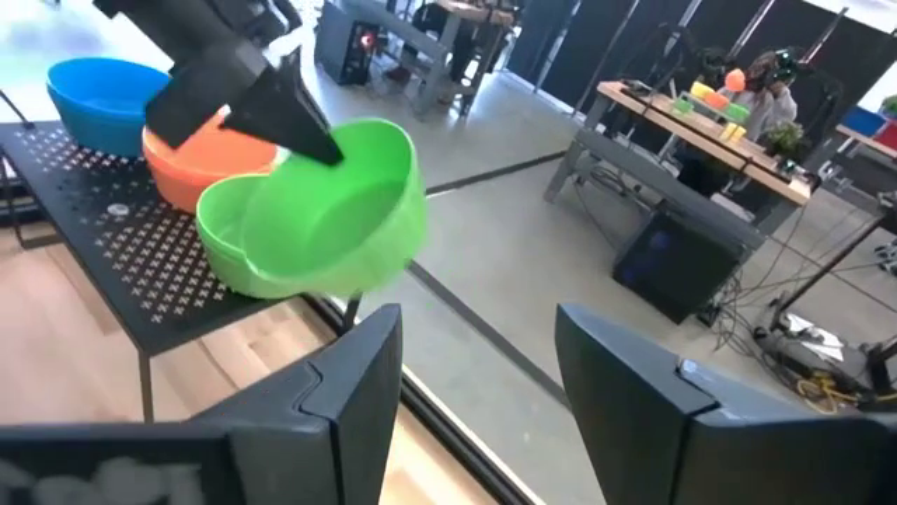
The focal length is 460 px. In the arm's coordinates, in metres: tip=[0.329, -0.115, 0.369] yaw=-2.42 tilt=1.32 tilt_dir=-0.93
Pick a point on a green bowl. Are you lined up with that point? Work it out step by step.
Green bowl: pixel (334, 230)
Going straight down, the gripper lands: below the image
Gap right in the image ~ -0.057 m
Gap up in the image ~ 0.185 m
Image right, in the arm's axes = (cos(yaw), sin(yaw)) = (cos(-2.42), sin(-2.42)) = (-0.751, -0.661)
Image up, in the arm's axes = (-sin(yaw), cos(yaw)) = (0.661, -0.751)
Move = gap right * image right + gap up * image up = -0.057 * (-0.751, -0.661) + 0.185 * (0.661, -0.751) = (0.165, -0.101) m
Goal = tip + move = (0.329, -0.115) + (0.165, -0.101) = (0.494, -0.216) m
Distance to move = sqrt(0.165**2 + (-0.101)**2) = 0.193 m
Lined up (within 0.02 m)? 0.193 >= 0.02, so no
